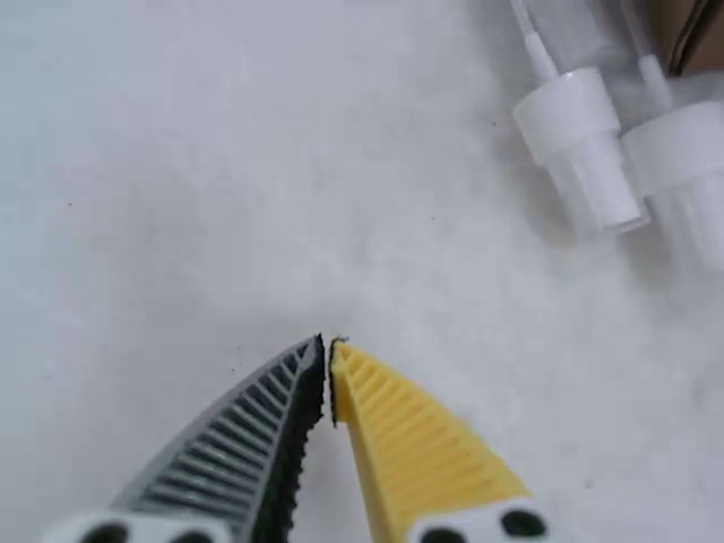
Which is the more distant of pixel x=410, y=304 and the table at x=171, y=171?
table at x=171, y=171
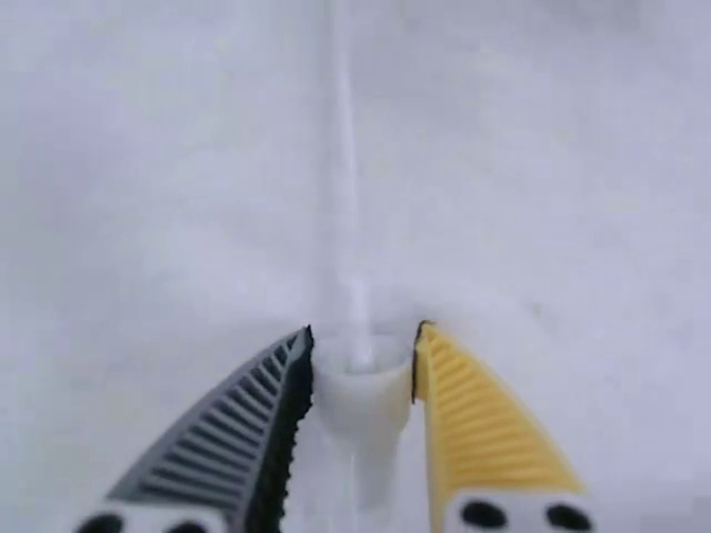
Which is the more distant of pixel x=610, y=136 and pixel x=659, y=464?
pixel x=659, y=464
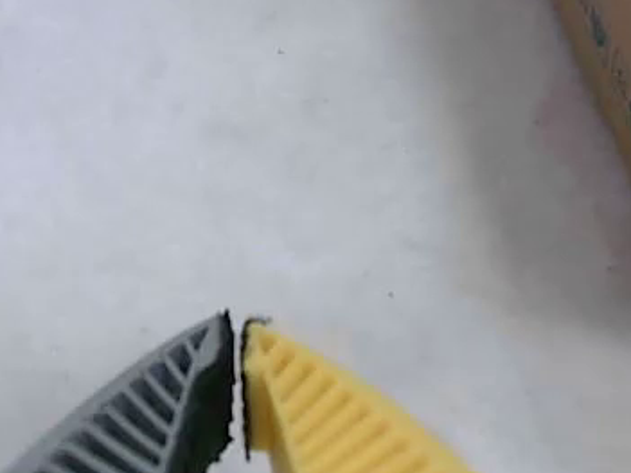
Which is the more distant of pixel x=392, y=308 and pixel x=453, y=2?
pixel x=453, y=2
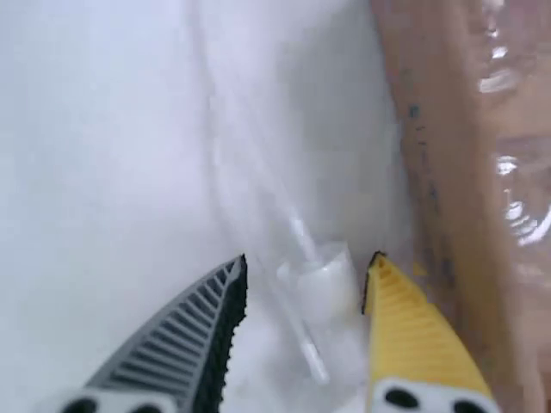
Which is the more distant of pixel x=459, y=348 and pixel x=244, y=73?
pixel x=244, y=73
